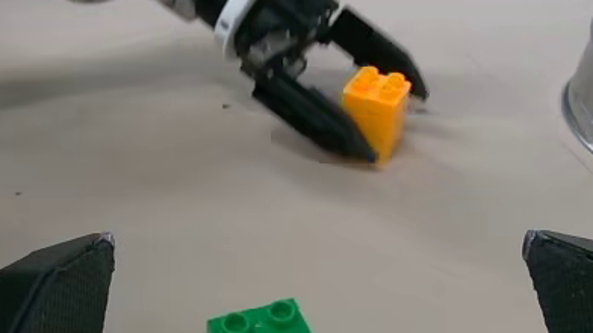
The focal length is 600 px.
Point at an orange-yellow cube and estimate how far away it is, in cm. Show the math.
Position in the image: (372, 97)
Edge pixels: (344, 107), (403, 121)
Size in pixels = sqrt((403 - 344)^2 + (121 - 107)^2) = 61 px
Actual size: about 3.3 cm
Distance from the camera = focal length * actual size / size in pixels = 600 * 3.3 / 61 = 32.5 cm
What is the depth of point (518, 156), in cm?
34.1
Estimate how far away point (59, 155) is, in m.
0.318
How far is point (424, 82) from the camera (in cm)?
40.6
